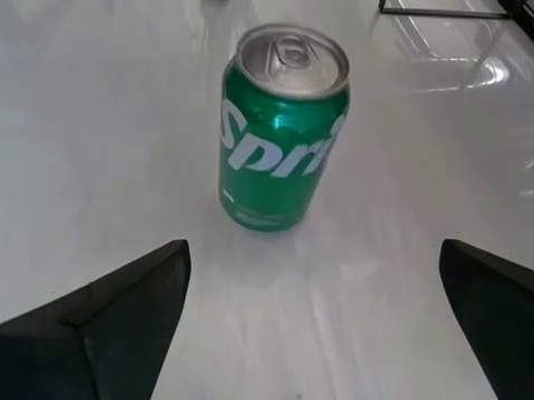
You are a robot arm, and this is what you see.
Let me know the depth of the can seen at (284,81).
Approximately 165 millimetres.

How much is the width of the can seen at (284,81)?
Approximately 61 millimetres.

How much length does the can seen at (284,81) have?
Approximately 125 millimetres.

